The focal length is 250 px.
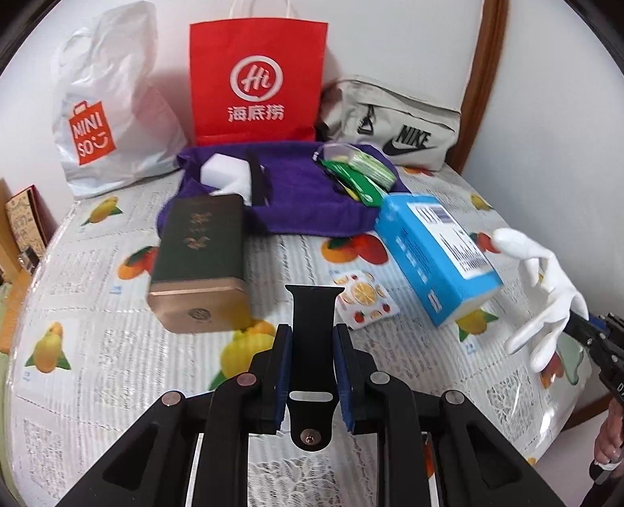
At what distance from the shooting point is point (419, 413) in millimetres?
61

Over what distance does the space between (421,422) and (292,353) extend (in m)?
0.07

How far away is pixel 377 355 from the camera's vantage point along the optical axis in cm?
20.1

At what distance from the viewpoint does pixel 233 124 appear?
379mm

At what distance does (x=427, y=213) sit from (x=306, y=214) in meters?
0.14

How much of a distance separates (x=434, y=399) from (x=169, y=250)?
19.8 cm

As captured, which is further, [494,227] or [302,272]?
[494,227]

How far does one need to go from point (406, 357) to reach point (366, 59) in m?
0.59

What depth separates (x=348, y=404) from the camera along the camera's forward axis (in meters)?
0.07

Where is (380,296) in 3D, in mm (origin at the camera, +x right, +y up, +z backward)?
(71, -44, -249)

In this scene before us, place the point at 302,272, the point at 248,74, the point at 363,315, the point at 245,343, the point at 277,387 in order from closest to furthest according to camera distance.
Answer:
the point at 277,387, the point at 245,343, the point at 363,315, the point at 302,272, the point at 248,74

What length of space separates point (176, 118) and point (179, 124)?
0.01 metres

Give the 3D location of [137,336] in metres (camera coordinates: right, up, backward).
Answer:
(-0.162, -0.074, -0.178)

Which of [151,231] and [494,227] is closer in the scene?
[151,231]

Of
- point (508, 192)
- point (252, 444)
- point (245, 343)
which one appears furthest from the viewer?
point (508, 192)

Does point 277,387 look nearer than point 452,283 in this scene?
Yes

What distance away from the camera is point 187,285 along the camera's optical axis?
15.7 centimetres

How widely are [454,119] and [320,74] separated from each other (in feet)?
1.17

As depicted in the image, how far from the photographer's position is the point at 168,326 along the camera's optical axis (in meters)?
0.18

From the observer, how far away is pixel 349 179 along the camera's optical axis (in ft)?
1.09

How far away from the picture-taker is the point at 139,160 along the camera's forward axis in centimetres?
31.1

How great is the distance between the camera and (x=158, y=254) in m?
0.17

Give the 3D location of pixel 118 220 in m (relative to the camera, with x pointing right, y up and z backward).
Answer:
(-0.281, 0.053, -0.278)
